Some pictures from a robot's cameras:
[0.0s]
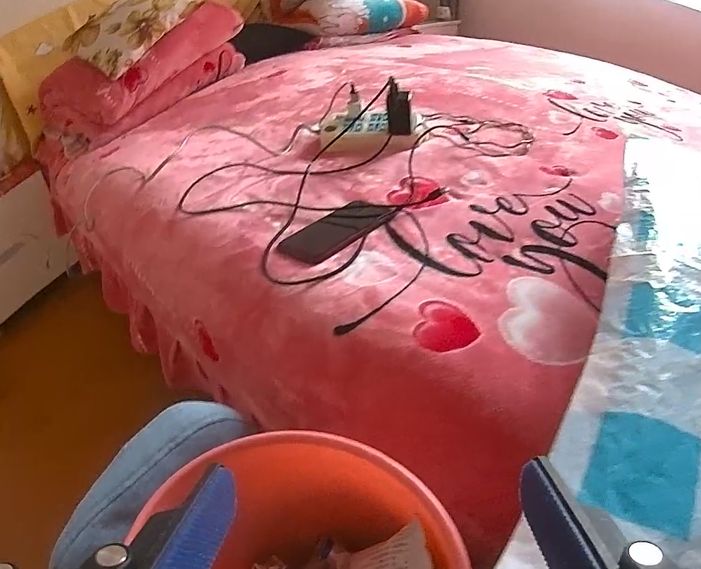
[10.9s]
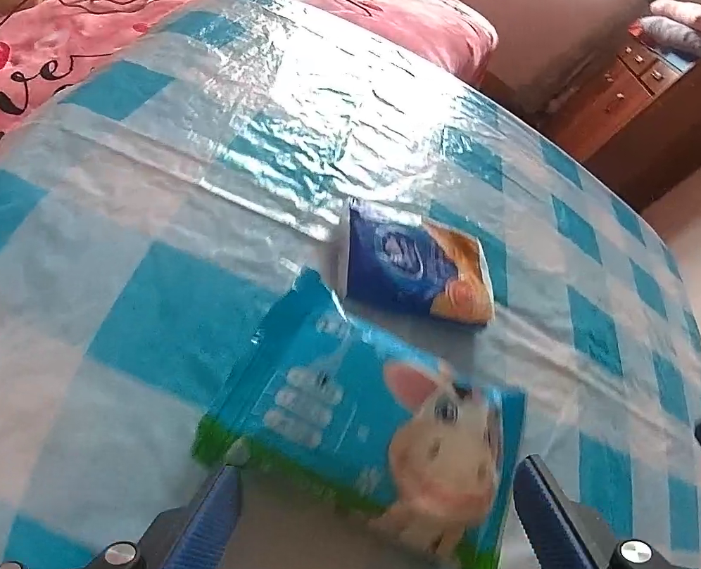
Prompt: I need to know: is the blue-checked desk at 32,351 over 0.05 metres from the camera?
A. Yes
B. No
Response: A

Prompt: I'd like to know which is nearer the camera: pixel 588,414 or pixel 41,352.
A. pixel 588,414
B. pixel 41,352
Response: B

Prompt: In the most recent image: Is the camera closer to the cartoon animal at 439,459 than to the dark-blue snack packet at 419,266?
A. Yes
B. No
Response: A

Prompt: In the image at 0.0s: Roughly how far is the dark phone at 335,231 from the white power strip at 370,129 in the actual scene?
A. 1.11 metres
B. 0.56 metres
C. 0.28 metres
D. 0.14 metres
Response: C

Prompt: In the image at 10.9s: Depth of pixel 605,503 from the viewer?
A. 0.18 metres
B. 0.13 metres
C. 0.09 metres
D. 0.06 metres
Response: A

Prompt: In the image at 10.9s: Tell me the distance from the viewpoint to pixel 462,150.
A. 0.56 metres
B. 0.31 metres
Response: B

